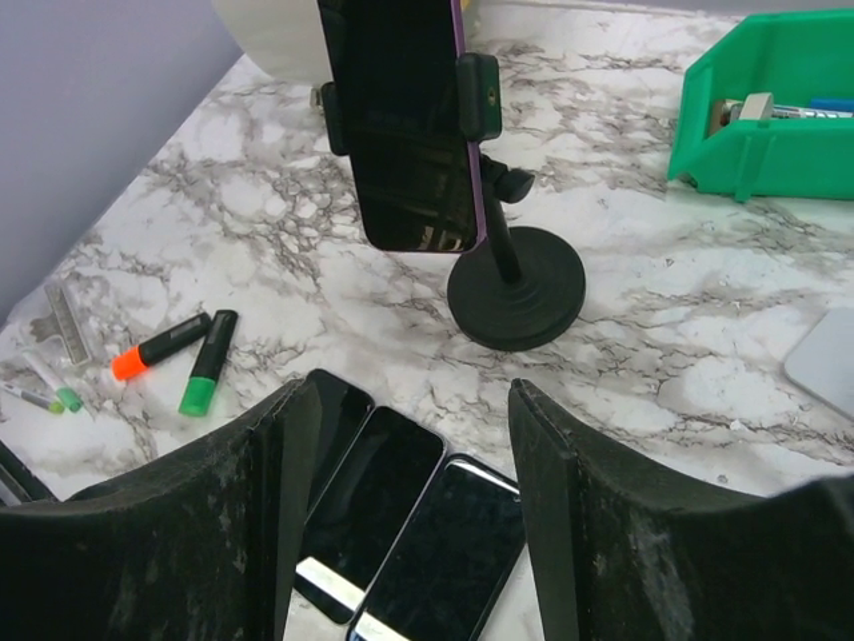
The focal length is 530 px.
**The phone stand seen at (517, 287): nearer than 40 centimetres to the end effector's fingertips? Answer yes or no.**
Yes.

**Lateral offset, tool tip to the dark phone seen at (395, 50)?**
Left 0.9 centimetres.

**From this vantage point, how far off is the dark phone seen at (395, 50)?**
About 23.2 centimetres.

